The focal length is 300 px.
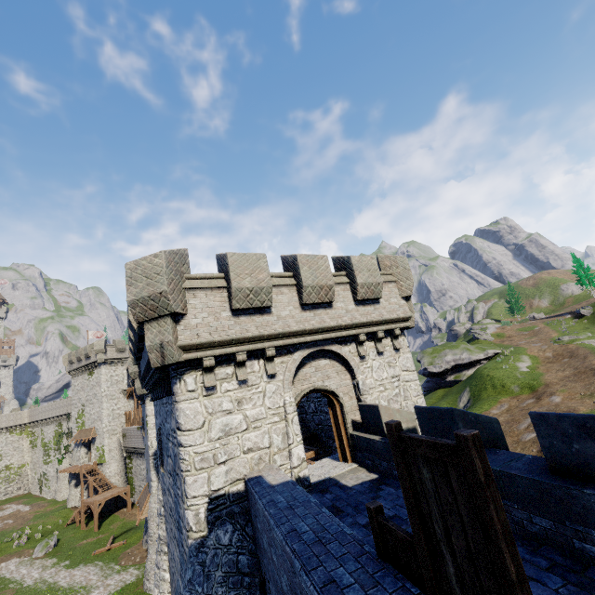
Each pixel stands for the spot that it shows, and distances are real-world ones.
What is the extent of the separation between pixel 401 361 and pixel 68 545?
141 feet

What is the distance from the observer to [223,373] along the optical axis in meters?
9.16

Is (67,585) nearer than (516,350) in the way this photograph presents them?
Yes

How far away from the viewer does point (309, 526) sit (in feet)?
16.2

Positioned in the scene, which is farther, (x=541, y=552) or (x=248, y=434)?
(x=248, y=434)

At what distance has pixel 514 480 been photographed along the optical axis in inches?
205

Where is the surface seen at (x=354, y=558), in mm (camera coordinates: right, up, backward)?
(749, -3416, -3896)

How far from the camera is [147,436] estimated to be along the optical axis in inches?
980

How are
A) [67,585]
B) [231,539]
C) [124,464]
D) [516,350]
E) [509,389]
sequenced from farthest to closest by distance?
[516,350] → [124,464] → [509,389] → [67,585] → [231,539]

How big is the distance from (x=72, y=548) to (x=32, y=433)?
42721 mm

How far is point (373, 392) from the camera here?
1159 centimetres

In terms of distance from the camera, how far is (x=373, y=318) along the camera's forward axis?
1214cm

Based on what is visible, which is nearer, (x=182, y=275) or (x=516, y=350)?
(x=182, y=275)

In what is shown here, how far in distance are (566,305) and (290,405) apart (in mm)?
86242

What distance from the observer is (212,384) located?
8.73 metres

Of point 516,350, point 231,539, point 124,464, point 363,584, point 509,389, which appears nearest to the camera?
point 363,584

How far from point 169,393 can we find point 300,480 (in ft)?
15.7

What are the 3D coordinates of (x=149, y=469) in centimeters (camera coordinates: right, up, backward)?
(-1258, -1463, -2523)

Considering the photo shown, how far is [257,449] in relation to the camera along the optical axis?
29.3ft

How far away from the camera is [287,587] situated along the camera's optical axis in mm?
4703

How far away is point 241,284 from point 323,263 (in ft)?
11.1

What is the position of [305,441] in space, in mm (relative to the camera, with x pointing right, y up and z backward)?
(433, -7868, -16297)

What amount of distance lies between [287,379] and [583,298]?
86534mm
